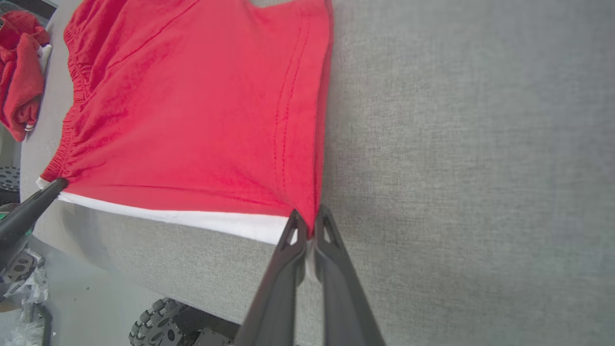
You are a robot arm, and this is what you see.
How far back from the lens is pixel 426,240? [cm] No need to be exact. 11
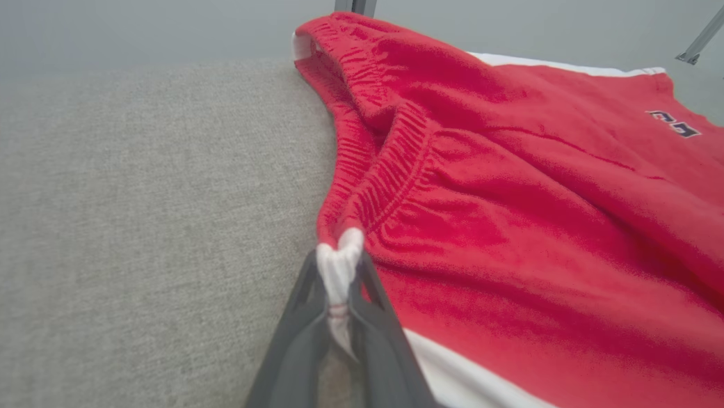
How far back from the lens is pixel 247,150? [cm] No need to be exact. 15
